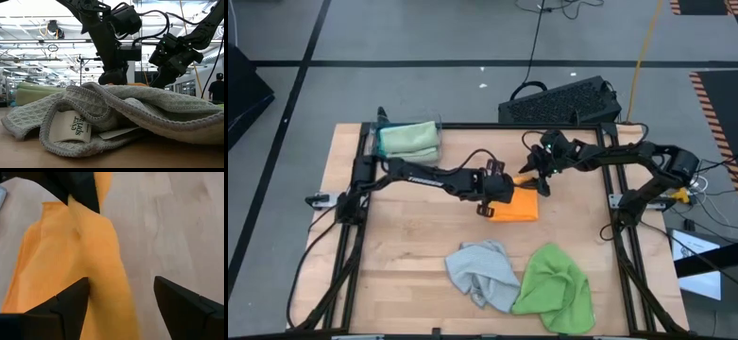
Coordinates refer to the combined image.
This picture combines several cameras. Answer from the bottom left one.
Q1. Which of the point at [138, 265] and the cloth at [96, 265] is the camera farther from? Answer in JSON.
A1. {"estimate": "point at [138, 265]"}

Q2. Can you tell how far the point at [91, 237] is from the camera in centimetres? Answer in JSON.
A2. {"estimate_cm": 11.6}

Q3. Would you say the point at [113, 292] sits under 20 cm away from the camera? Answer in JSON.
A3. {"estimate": true}

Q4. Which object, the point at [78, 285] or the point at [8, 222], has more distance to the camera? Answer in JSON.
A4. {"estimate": "point at [8, 222]"}

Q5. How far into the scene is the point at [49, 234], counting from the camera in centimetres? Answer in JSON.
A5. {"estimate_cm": 21.1}

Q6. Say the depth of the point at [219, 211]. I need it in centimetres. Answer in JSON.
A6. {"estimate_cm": 20.7}

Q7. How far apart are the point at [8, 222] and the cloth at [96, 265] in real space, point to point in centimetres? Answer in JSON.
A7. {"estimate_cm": 21.6}

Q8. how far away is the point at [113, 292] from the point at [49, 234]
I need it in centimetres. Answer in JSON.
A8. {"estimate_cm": 15.0}

